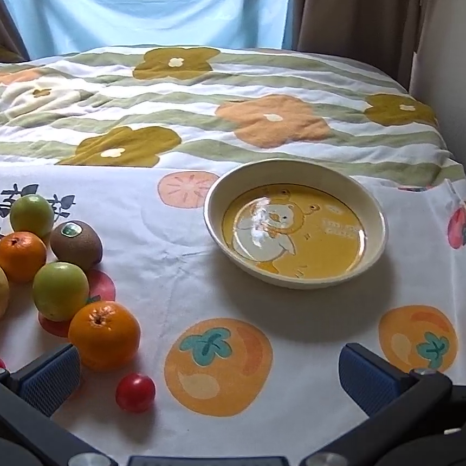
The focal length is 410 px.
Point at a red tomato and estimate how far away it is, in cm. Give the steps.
Pixel: (136, 390)
Endpoints: (116, 389), (154, 397)
Size in the image = sqrt((154 - 116)^2 + (397 - 389)^2) = 39 px
True size: about 3.0 cm
Depth = focal length * true size / size in the image = 410 * 3.0 / 39 = 31.5 cm
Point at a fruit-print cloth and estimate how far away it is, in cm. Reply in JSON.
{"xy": [238, 354], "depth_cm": 34.5}
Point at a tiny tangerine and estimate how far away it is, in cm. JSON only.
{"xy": [21, 253], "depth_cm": 37.9}
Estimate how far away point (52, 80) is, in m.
1.175
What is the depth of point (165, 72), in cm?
119.7
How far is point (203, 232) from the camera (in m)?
0.449
